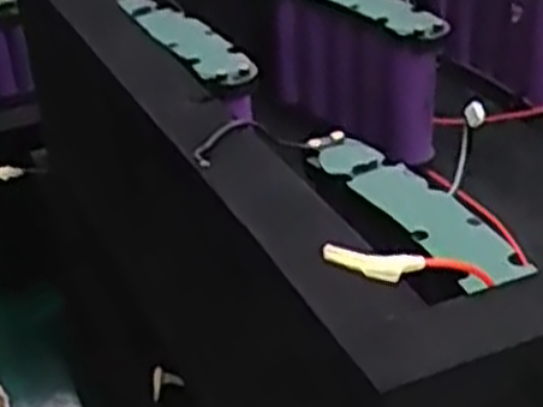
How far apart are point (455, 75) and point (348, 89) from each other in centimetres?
10.7

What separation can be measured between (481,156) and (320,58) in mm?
95

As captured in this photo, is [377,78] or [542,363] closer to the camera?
[542,363]

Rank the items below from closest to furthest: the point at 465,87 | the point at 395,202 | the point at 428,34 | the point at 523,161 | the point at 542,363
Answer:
the point at 542,363
the point at 395,202
the point at 428,34
the point at 523,161
the point at 465,87

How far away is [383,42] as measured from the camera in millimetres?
445

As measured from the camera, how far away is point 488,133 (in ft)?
1.624

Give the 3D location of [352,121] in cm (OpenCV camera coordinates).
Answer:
(4.0, -4.1, 48.5)

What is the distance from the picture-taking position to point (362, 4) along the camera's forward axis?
45.5 cm

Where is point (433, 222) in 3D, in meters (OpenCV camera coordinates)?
(0.049, 0.006, 0.294)

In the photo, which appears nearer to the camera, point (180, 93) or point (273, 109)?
point (180, 93)

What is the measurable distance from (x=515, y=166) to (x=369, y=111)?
0.084 metres

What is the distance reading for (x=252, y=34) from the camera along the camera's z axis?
1.717 ft

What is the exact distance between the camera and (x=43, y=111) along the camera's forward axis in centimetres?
53.2

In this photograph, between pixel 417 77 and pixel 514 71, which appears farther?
pixel 514 71

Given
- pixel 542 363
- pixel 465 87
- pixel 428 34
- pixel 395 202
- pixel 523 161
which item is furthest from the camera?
pixel 465 87

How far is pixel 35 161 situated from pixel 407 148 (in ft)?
0.663

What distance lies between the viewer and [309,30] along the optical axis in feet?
1.584

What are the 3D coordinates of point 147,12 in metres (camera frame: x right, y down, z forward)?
(-0.058, -0.089, 0.452)

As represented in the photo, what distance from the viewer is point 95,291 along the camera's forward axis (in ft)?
1.901

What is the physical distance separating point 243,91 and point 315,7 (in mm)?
97

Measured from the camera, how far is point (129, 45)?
37.2cm

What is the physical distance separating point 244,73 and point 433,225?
12.8cm

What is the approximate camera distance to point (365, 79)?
46.8 cm
